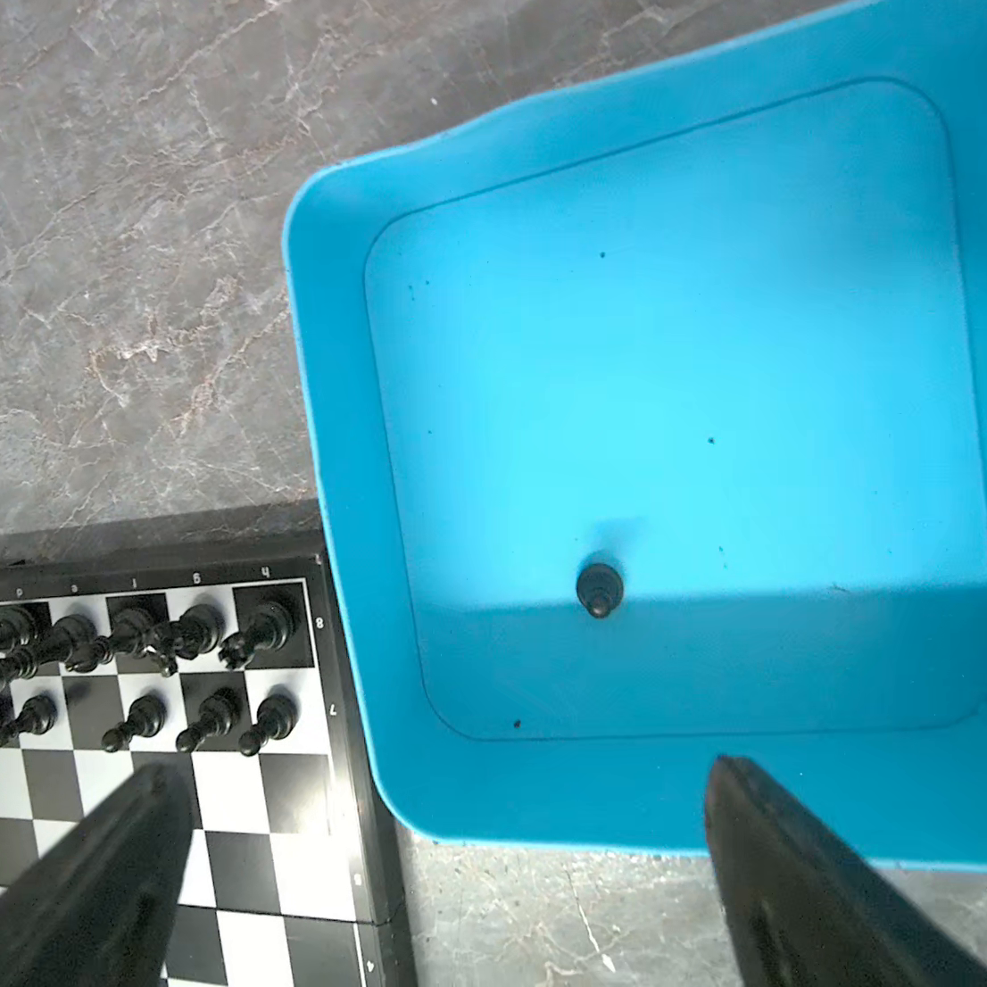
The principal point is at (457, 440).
[request] The black pawn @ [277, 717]'s position minus the fingertip position, in camera axes x forward, y right, z down, units of mm: what is it?
[reply] 131, -62, 44
